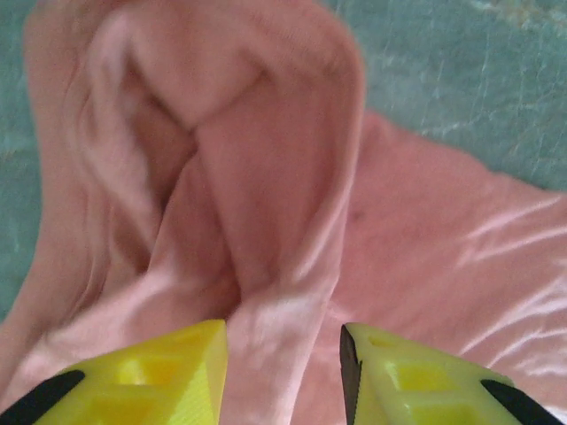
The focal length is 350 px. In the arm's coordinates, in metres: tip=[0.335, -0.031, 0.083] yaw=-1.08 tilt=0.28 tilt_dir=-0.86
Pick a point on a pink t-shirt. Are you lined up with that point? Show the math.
Pink t-shirt: at (265, 204)
Going straight down, the gripper lands at: (263, 290)
Error right in the picture: about 0.006 m
Error up in the picture: about 0.020 m
Picture right, in the arm's axes = (cos(yaw), sin(yaw)) = (cos(-1.08), sin(-1.08)) = (0.471, -0.882)
Picture up, in the arm's axes = (-sin(yaw), cos(yaw)) = (0.882, 0.471)
Move = error right * picture right + error up * picture up = 0.006 * (0.471, -0.882) + 0.020 * (0.882, 0.471) = (0.020, 0.004) m
Target = tip + move = (0.335, -0.031) + (0.020, 0.004) = (0.355, -0.027) m
Distance to move = sqrt(0.020^2 + 0.004^2) = 0.02040 m
Lined up (within 0.02 m)? 0.02040 >= 0.02, so no
